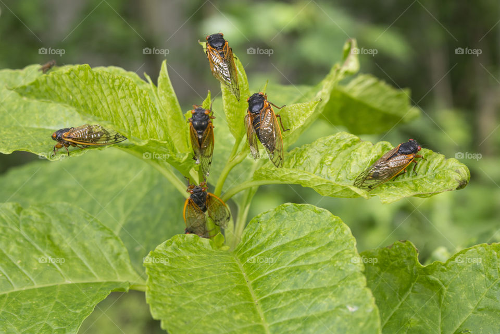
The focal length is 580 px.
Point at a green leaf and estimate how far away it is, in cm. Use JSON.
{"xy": [357, 157], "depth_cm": 28.5}
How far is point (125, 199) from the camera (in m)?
0.406
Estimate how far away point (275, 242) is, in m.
0.279
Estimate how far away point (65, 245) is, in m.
0.325
